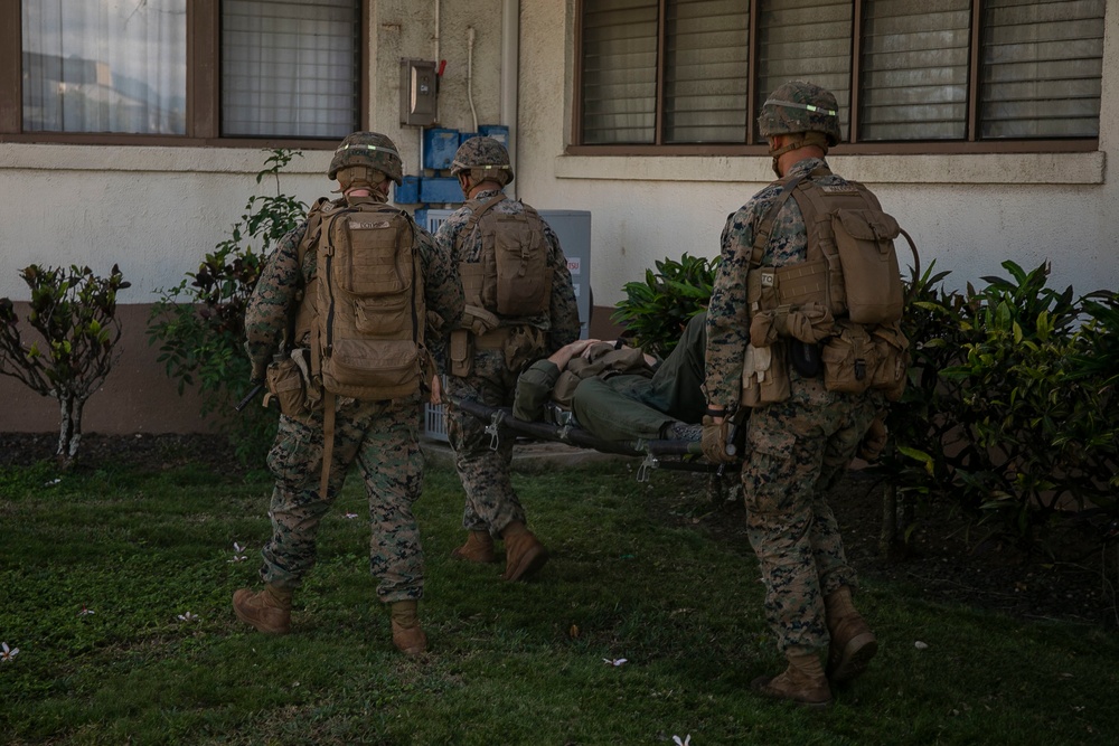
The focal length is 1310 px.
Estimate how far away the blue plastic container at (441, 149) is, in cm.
914.1
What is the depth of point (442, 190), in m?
9.20
